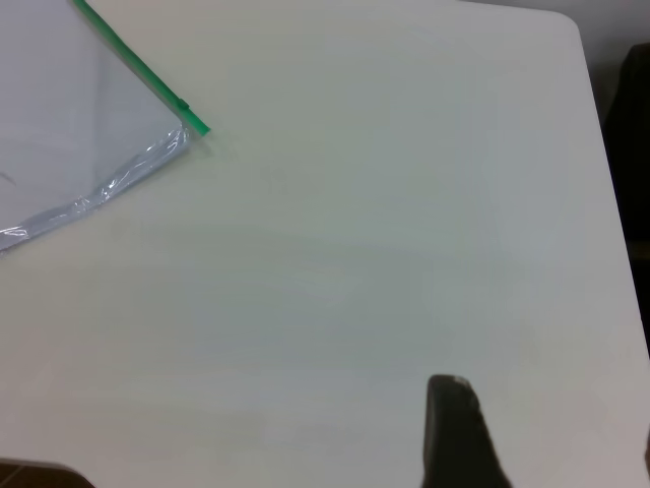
which one is more distant the spot at pixel (507, 361) or the spot at pixel (302, 112)
Tell me briefly. The spot at pixel (302, 112) is the farther one.
which one is more distant the spot at pixel (280, 313) or the spot at pixel (64, 119)
Tell me briefly. The spot at pixel (64, 119) is the farther one.
which one is more distant the spot at pixel (52, 229) or the spot at pixel (402, 73)
Tell me briefly. The spot at pixel (402, 73) is the farther one.
Guess how far the spot at pixel (385, 187) is from the lens. A rough figure will do. Tell me briefly. Somewhere near 58 centimetres.
Not the pixel distance, the real one: how far is the spot at pixel (385, 187) from the spot at pixel (302, 112)? A rough figure will do. Tell me briefly. Approximately 12 centimetres.
what's the real distance the spot at pixel (64, 119) to the spot at pixel (402, 73)
A rough figure will do. Tell me briefly. approx 34 centimetres
Compute the norm of the vector from the spot at pixel (52, 229) to the spot at pixel (507, 361). A rough figure will do. Tell me briefly. Roughly 39 centimetres in a straight line.
